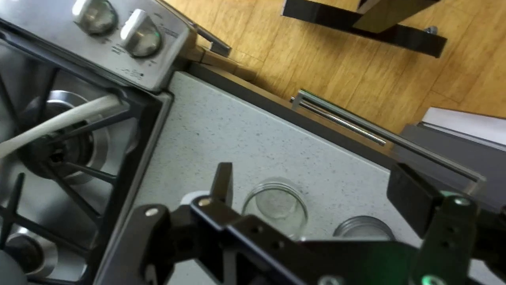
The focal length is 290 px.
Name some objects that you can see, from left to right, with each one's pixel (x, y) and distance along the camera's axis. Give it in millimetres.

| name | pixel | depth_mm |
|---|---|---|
| gas stove | [65, 193] | 450 |
| white plastic object | [77, 114] | 395 |
| clear glass jar | [278, 202] | 426 |
| round metal lid | [366, 226] | 418 |
| black metal stand | [372, 25] | 928 |

